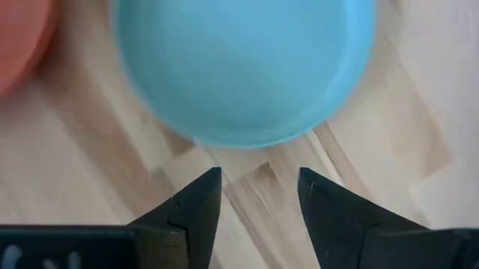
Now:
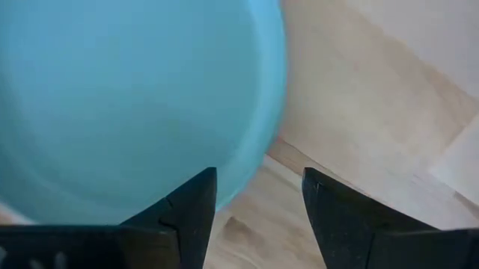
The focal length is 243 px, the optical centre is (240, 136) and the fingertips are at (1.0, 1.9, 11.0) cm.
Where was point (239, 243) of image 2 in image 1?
[263, 184]
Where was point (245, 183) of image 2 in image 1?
[289, 141]
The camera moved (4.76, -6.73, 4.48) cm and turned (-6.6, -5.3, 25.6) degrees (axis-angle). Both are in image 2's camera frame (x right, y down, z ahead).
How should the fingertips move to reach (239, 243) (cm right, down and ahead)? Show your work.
Same point in image 1: (263, 184)
Lens distortion: small
With the camera's turn undone = (263, 184) rotated by (6.6, 5.3, -25.6) degrees = (297, 137)
Disparity in y = 137 - 243 = -106 px
Pixels from centre = 137 - 136 = 1 px
Depth = (focal length * move down - pixels from centre * move ahead) / disparity = (243 * (-6.73) - 1 * 4.48) / (-106) = (-1635.39 - 4.48) / (-106) = -1639.87 / (-106) = 15.5 cm
Right of the camera = (x - centre x) * depth / focal length = (239 - 240) * 15.5 / 243 = -0.1 cm
Down from the camera = (y - centre y) * depth / focal length = (243 - 136) * 15.5 / 243 = 6.8 cm
Offset = (right, down, depth) - fingertips = (-0.1, 6.8, 15.5) - (1.0, 1.9, 11.0) = (-1.1, 4.9, 4.5) cm
Between the fingers? no
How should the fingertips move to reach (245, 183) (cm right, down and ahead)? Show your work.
Same point in image 1: (289, 141)
Lens distortion: small
With the camera's turn undone = (289, 141) rotated by (6.6, 5.3, -25.6) degrees = (304, 86)
Disparity in y = 86 - 183 = -97 px
Pixels from centre = 86 - 136 = -50 px
Depth = (focal length * move down - pixels from centre * move ahead) / disparity = (243 * (-6.73) - (-50) * 4.48) / (-97) = (-1635.39 - (-224)) / (-97) = -1411.39 / (-97) = 14.6 cm
Right of the camera = (x - centre x) * depth / focal length = (245 - 240) * 14.6 / 243 = 0.3 cm
Down from the camera = (y - centre y) * depth / focal length = (183 - 136) * 14.6 / 243 = 2.8 cm
Offset = (right, down, depth) - fingertips = (0.3, 2.8, 14.6) - (1.0, 1.9, 11.0) = (-0.7, 0.9, 3.6) cm
Between the fingers? no
